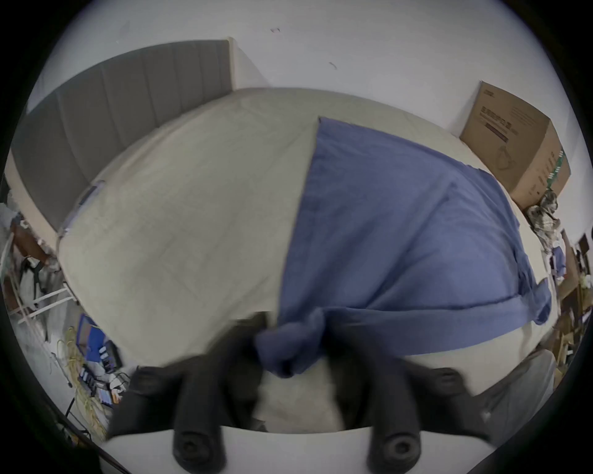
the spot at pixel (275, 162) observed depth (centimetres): 23.7
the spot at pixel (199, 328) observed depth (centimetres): 11.3
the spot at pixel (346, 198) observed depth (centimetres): 20.1
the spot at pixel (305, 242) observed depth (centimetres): 16.4
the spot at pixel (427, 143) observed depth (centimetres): 37.9
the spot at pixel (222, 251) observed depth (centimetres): 15.4
